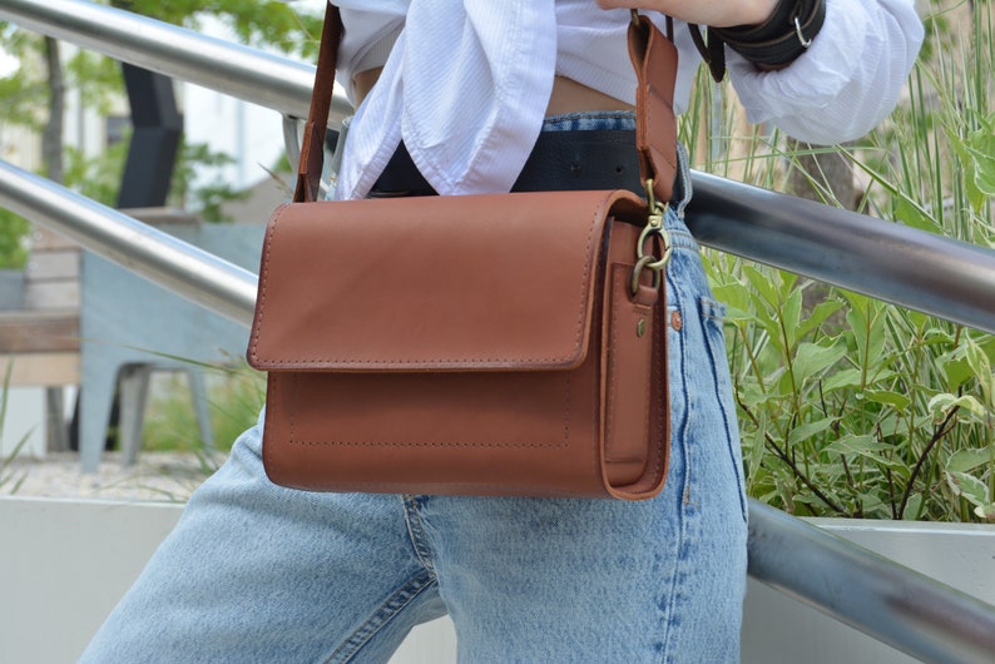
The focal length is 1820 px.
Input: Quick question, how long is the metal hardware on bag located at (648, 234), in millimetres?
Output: 66 millimeters
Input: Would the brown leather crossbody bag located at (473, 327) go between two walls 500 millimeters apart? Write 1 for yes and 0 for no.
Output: 1
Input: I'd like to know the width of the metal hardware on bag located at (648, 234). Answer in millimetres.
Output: 20 millimeters
